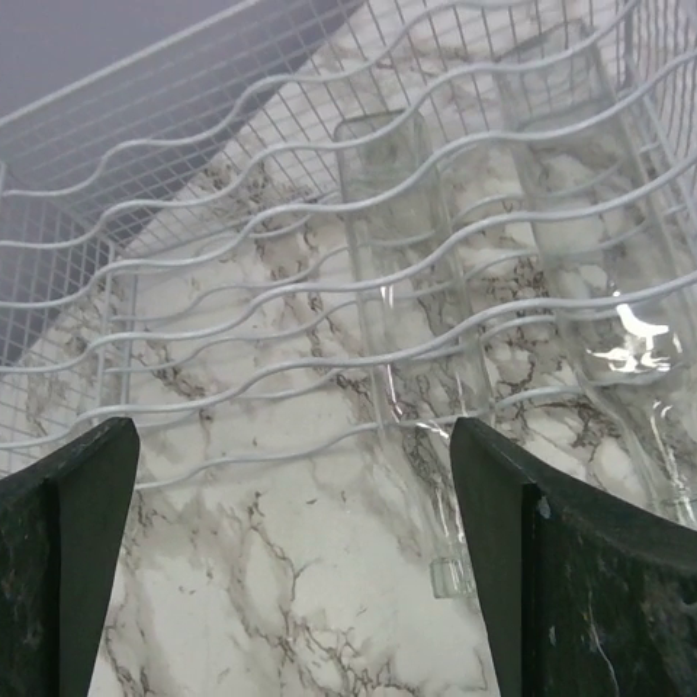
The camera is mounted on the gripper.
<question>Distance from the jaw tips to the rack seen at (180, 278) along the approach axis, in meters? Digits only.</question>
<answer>0.264</answer>
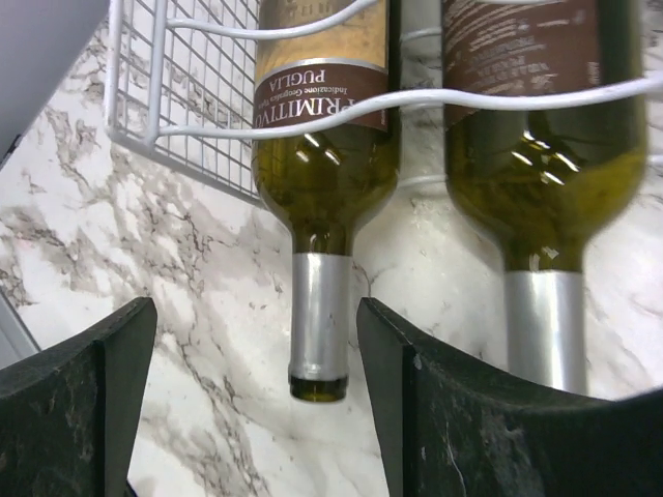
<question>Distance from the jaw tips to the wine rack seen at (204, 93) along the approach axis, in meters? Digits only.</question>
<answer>0.182</answer>
